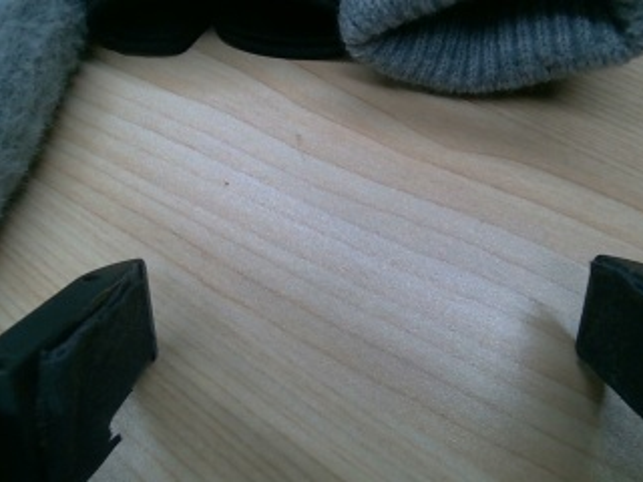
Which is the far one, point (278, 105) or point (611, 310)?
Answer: point (278, 105)
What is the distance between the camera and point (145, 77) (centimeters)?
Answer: 13.5 cm
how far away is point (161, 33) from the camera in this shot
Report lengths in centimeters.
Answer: 13.7 cm
